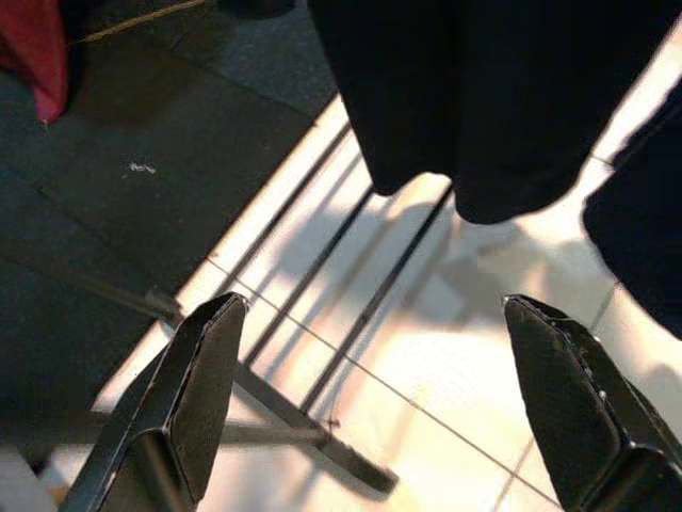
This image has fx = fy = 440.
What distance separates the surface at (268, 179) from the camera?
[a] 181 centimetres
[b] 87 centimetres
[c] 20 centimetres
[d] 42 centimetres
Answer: b
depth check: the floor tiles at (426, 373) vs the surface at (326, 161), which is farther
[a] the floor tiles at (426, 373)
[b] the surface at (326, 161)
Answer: b
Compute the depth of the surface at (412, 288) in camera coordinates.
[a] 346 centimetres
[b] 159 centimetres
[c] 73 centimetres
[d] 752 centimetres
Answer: c
